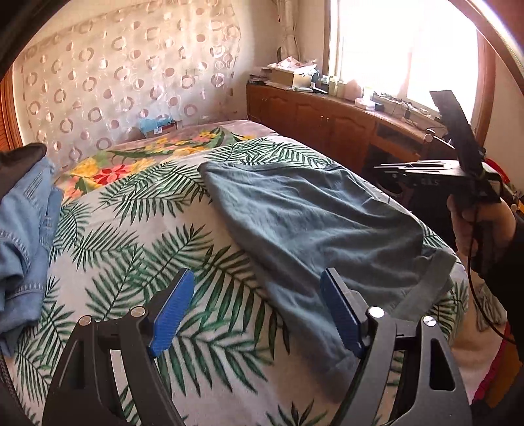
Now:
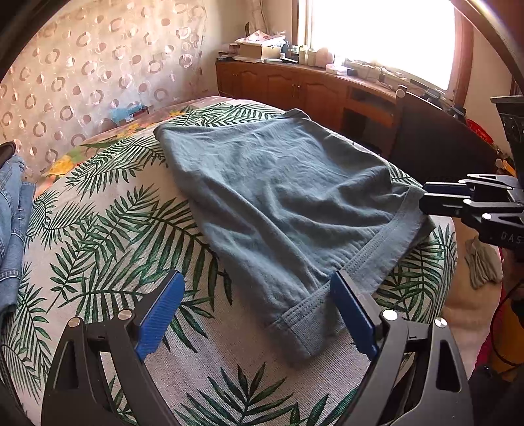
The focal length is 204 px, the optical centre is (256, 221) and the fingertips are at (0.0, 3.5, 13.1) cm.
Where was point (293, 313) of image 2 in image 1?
[344, 363]
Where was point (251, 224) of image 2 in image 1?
[309, 287]
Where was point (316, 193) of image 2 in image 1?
[360, 255]
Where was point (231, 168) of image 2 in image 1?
[283, 224]
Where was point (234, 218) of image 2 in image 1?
[291, 278]
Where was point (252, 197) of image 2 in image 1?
[306, 258]
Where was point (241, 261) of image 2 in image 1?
[302, 319]
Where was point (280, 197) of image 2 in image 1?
[330, 259]
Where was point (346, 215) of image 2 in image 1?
[385, 277]
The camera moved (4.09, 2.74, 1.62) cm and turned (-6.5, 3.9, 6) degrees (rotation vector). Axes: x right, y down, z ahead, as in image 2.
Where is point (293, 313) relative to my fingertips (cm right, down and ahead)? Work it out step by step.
Match in image 1: (344, 363)
Lens distortion: too large to triangulate
Depth by eye ~ 9.8 cm
Right of the camera ~ 1.9 cm
Down from the camera ~ 4.8 cm
Offset = (right, down, depth) - fingertips = (1.9, 4.8, 9.8) - (0.0, 3.5, 13.1) = (1.9, 1.3, -3.3) cm
Is that point where the fingertips would close? maybe
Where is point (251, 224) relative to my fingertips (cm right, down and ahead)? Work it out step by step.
Match in image 1: (309, 287)
Lens distortion: too large to triangulate
Depth by eye ~ 14.0 cm
Right of the camera = (x - centre x) * depth / focal length = (251 - 256) * 14.0 / 204 = -0.3 cm
Down from the camera = (y - centre y) * depth / focal length = (224 - 221) * 14.0 / 204 = 0.2 cm
Offset = (right, down, depth) - fingertips = (-0.3, 0.2, 14.0) - (0.0, 3.5, 13.1) = (-0.3, -3.3, 0.9) cm
Is that point where the fingertips would close? no
